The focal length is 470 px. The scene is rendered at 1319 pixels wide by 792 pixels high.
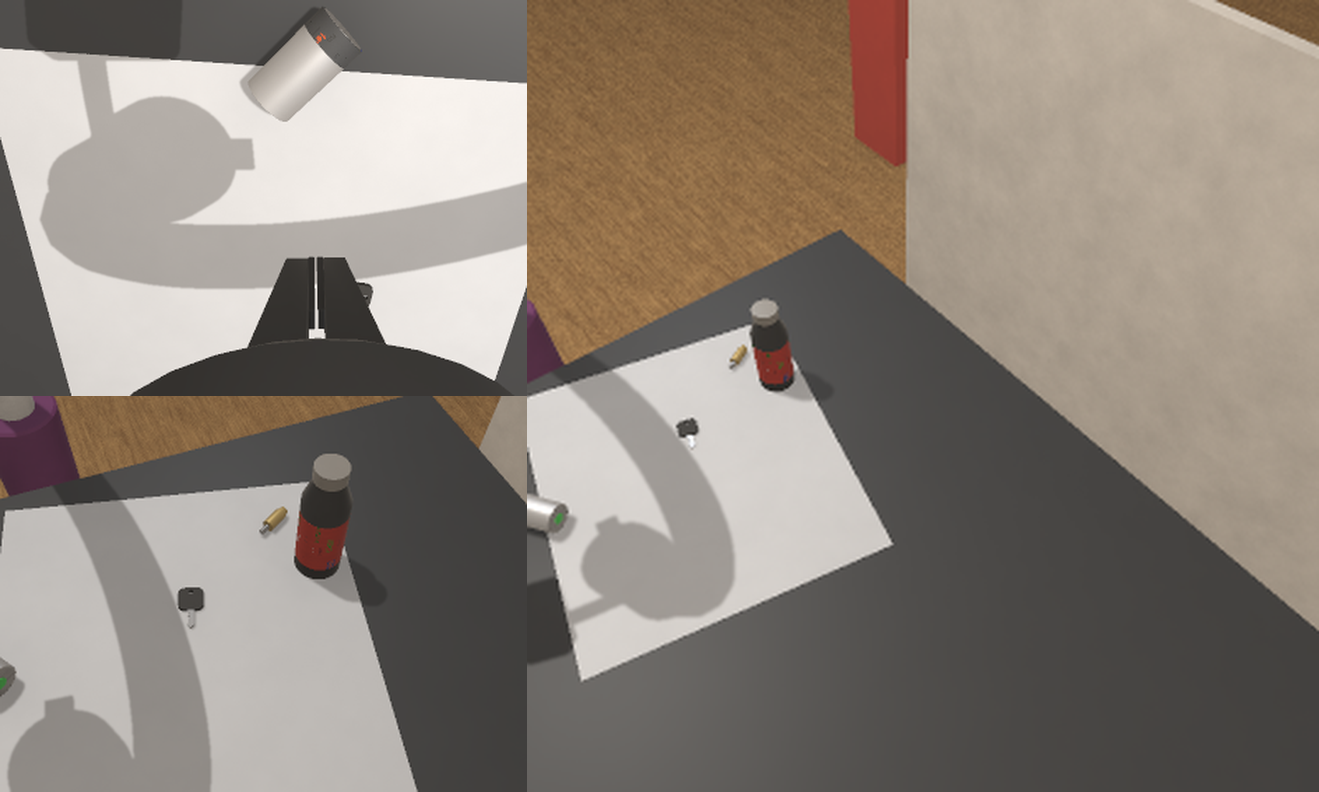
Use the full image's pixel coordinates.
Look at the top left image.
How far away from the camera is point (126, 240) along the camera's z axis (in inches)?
14.36

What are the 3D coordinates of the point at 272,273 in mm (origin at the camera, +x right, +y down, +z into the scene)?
(7, 59, 366)

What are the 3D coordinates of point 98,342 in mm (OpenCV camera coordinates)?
(-137, 122, 419)

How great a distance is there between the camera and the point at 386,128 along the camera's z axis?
29.8 centimetres

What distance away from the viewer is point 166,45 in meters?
0.29

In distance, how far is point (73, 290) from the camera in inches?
15.51

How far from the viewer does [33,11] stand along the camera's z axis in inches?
11.52

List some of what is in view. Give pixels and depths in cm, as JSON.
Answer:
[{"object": "battery", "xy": [304, 66], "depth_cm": 25.4}]

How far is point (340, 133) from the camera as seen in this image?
0.30 m

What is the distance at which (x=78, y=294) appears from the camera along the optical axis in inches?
15.58

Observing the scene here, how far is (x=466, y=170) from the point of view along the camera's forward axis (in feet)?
1.00

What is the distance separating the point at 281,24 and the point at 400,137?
0.10 metres

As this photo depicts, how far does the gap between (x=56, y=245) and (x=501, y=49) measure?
34.0 centimetres

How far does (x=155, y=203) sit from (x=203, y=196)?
0.04 metres
